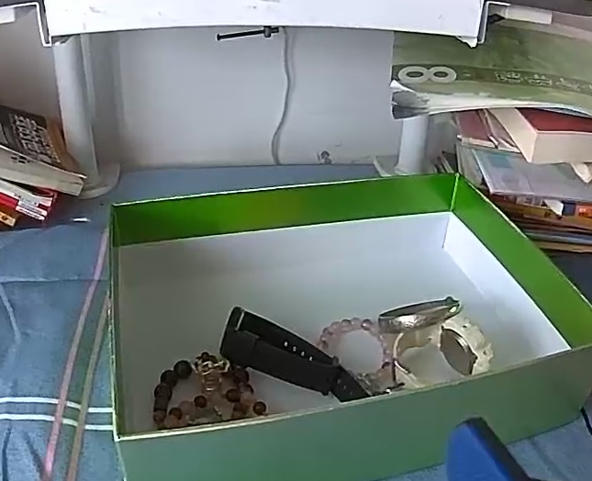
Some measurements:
Compute the depth of the point at 24,221 in camera coordinates.
=> Approx. 47.2 centimeters
Compute the depth of the point at 528,354 in camera coordinates.
=> Approx. 36.4 centimeters
Compute the depth of the point at 13,12 in camera coordinates.
=> Approx. 28.1 centimeters
Compute the depth of the point at 172,118 in camera coordinates.
=> Approx. 60.3 centimeters
Compute the depth of the point at 450,376 in camera coordinates.
=> Approx. 34.5 centimeters
Compute the depth of the point at 407,326 in camera coordinates.
=> Approx. 35.5 centimeters
Please report the distance between the lens and the point at 266,107.
=> Approx. 61.5 centimeters
How far apart, point to point, are the point at 172,118 and the point at 266,107?
=> Approx. 10.5 centimeters
